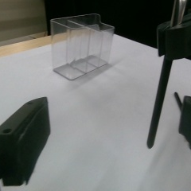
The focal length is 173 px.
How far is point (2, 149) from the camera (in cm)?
6.7
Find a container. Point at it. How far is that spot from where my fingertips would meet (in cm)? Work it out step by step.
Where the fingertips would meet: at (112, 107), depth ≈ 11.4 cm
Container: at (83, 45), depth ≈ 31.2 cm
Forward = object depth - fingertip depth = 31.2 - 11.4 = 19.8 cm
Right of the fingertips ≈ -3.7 cm
Down from the fingertips ≈ -9.8 cm
Distance = √(forward² + right² + down²) = √(19.8² + (-3.7)² + (-9.8)²) = 22.4 cm
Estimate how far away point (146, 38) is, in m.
0.893
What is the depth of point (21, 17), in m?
1.487
